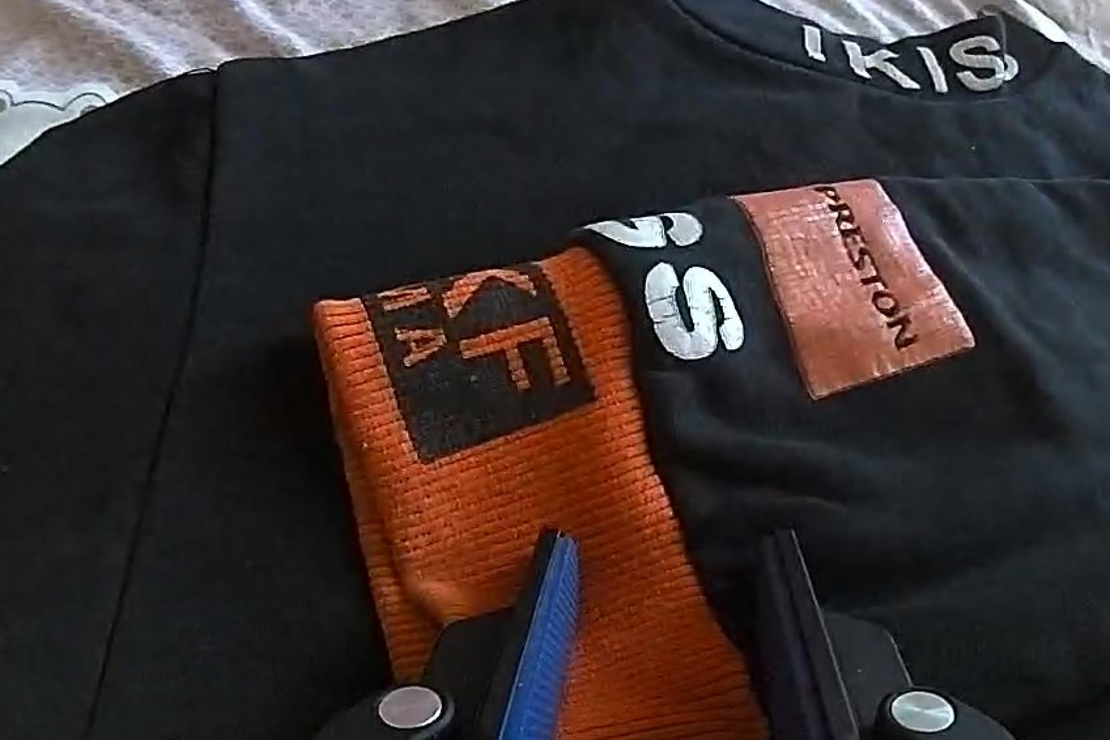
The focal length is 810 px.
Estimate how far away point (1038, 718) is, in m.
0.119
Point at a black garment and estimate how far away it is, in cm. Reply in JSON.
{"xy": [25, 522], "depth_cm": 9.0}
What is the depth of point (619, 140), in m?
0.165
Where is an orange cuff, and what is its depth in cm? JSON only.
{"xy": [483, 398], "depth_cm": 12.1}
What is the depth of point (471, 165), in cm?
15.1
